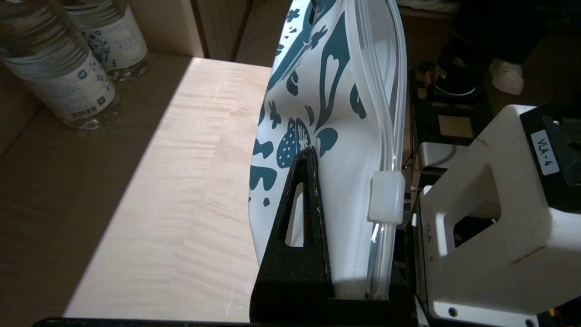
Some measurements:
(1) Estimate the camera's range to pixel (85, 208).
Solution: 11.6 inches.
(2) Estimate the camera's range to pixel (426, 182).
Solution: 19.4 inches.
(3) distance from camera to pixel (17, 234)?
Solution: 11.0 inches.
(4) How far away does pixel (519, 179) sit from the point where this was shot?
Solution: 9.8 inches.
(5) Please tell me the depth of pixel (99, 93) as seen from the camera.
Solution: 12.4 inches.
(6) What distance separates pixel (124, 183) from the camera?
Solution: 12.2 inches.
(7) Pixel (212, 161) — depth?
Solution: 12.9 inches.
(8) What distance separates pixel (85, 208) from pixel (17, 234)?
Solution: 2.4 inches.
